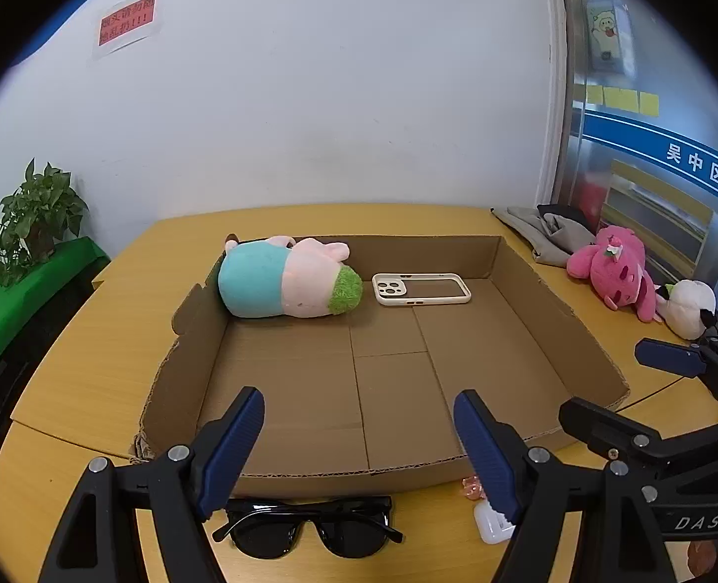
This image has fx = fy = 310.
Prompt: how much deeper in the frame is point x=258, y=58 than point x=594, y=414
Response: 54.0 cm

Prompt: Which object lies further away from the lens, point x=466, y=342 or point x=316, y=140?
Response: point x=316, y=140

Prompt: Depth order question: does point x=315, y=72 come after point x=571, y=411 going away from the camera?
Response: yep

